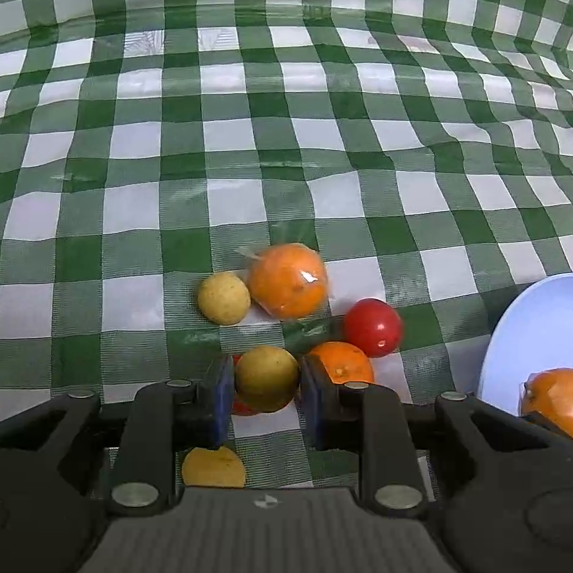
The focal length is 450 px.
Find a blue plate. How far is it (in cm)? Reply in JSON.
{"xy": [570, 320], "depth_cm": 24.1}
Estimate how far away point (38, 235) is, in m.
0.231
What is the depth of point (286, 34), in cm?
35.0
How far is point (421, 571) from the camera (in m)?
0.043
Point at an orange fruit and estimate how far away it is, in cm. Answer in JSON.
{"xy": [570, 399], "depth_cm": 12.1}
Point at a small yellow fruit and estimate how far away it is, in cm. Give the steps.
Position in the image: (223, 292)
Edges: (204, 279), (243, 318)
Apparent size = sqrt((243 - 204)**2 + (318 - 279)**2) = 55 px
Actual size ~ 2.7 cm
Distance from the camera = focal length * actual size / apparent size = 450 * 2.7 / 55 = 22.1 cm
